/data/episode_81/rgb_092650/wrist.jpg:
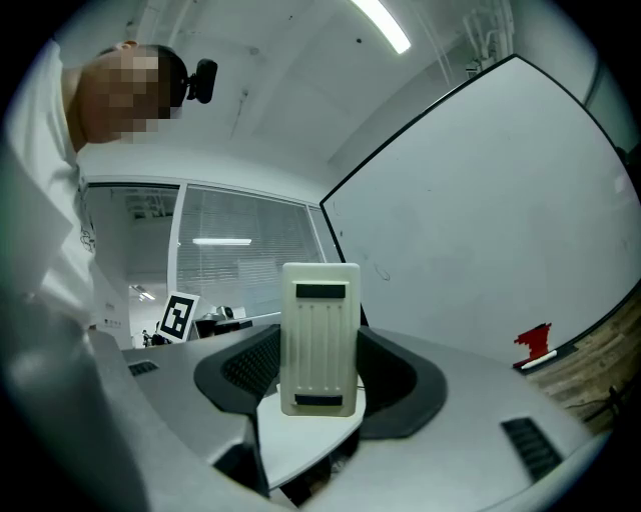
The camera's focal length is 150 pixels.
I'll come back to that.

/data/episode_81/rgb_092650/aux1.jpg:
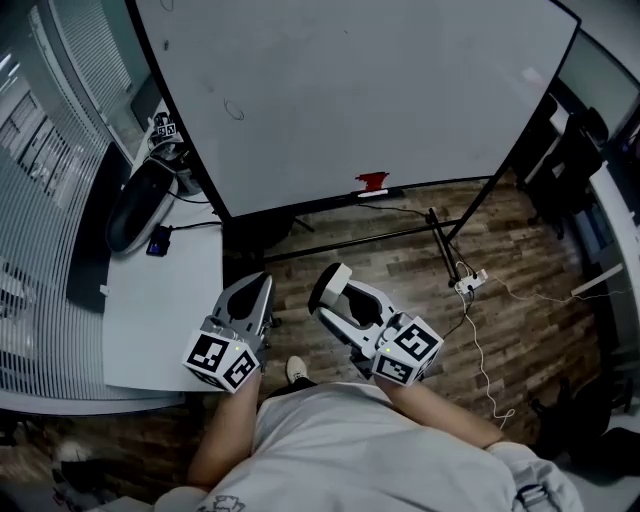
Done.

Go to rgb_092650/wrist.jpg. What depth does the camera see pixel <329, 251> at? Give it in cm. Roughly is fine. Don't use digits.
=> One hundred sixty-seven centimetres
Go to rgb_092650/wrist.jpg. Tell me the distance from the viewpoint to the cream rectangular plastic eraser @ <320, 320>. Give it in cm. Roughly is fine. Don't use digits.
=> Nine centimetres
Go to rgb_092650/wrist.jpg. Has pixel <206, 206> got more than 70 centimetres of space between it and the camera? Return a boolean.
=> True
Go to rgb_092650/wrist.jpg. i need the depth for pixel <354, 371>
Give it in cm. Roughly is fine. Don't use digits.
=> Eight centimetres
